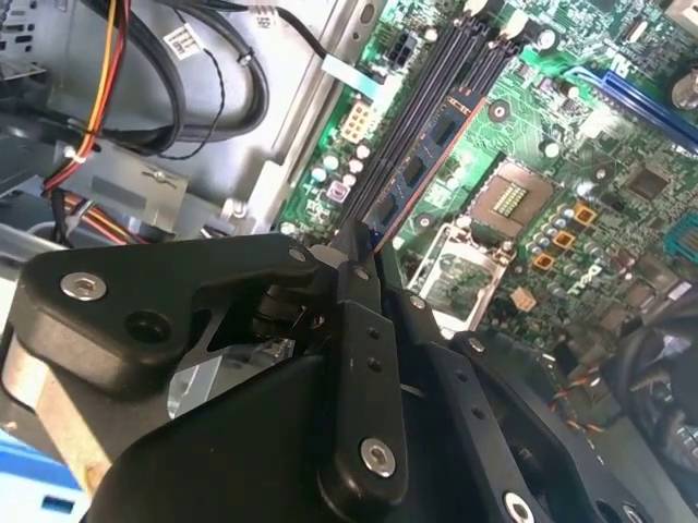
What's the straight distance from the ram at pixel (420, 163) over to pixel (489, 19)? A rough figure will do.
Approximately 4 inches

Which of pixel (273, 312) or the ram at pixel (420, 163) is the shorter distance from the camera?
Pixel (273, 312)

Along the viewing direction, how far away is pixel (489, 19)? A rough figure will do.
Approximately 8 inches

